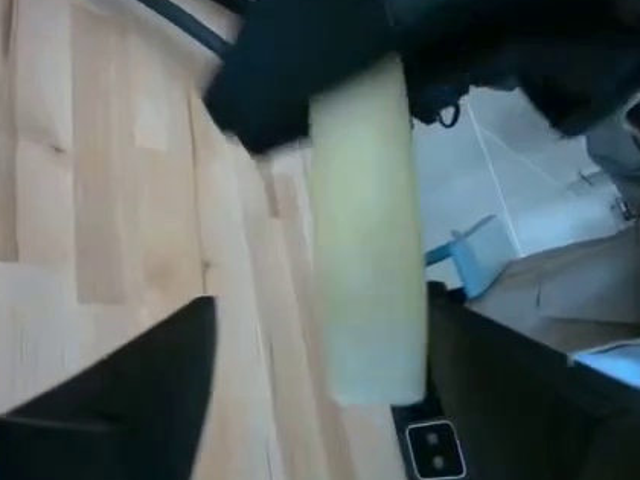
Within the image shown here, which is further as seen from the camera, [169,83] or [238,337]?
[169,83]

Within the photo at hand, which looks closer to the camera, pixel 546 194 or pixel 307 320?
pixel 307 320

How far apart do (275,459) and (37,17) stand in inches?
12.74

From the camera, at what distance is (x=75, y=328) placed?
25.0cm

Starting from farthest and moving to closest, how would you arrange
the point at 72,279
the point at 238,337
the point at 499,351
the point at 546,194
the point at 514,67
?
the point at 546,194 → the point at 238,337 → the point at 72,279 → the point at 514,67 → the point at 499,351

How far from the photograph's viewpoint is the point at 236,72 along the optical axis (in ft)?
0.283

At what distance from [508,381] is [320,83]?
0.055 metres

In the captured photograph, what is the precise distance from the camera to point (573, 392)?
0.068m

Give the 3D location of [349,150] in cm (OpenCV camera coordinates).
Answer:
(0.5, -1.7, 9.2)

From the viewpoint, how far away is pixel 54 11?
1.013 feet

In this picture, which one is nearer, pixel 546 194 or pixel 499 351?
pixel 499 351

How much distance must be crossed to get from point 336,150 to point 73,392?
60mm

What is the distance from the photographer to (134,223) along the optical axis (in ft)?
0.987

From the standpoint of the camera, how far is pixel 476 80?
0.106 metres

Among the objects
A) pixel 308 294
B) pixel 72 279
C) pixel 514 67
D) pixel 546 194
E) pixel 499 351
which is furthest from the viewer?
pixel 546 194

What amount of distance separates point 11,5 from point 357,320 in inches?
12.45

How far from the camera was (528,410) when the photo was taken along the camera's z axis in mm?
74

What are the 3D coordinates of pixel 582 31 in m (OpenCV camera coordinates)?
(0.051, -0.041, 0.099)

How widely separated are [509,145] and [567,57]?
12.305 feet

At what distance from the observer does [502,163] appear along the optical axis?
3.540m

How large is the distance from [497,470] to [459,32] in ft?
0.236

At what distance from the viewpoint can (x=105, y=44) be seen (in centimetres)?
33.3

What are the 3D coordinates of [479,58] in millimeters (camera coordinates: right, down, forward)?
(32, -36, 101)
